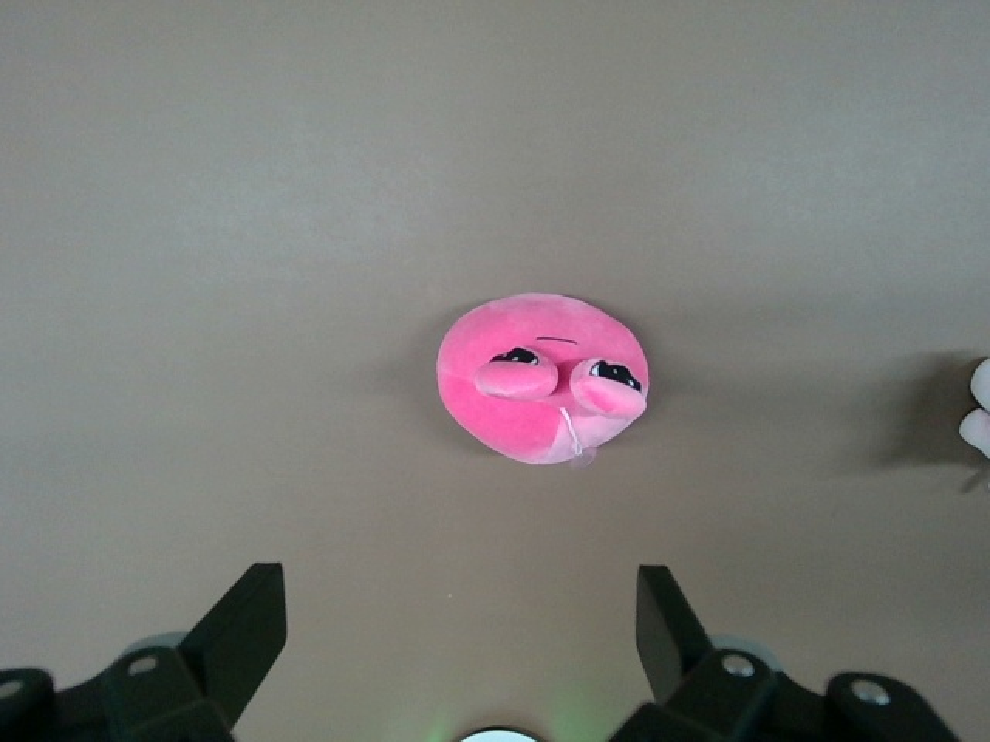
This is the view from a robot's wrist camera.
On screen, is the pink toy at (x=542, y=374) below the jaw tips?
No.
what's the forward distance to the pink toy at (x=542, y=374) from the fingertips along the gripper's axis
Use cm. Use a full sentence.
Depth-wise, along the approach, the pink toy at (x=542, y=374) lies in front of the fingers by 27.6 centimetres.
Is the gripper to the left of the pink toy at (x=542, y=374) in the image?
Yes
